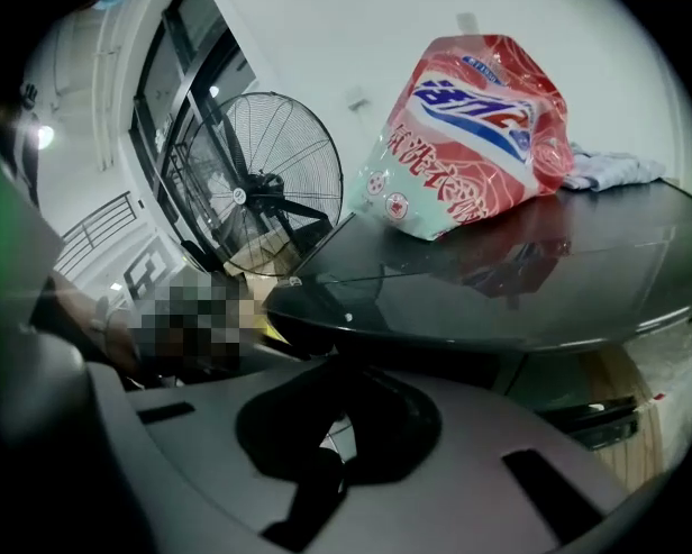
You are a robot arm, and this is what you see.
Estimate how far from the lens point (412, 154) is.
11.0 cm, roughly.
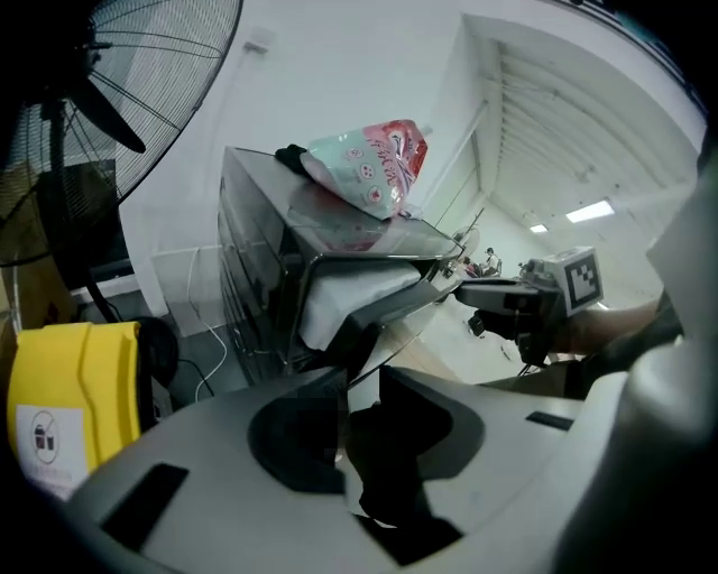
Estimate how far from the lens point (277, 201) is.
13.6 cm, roughly.
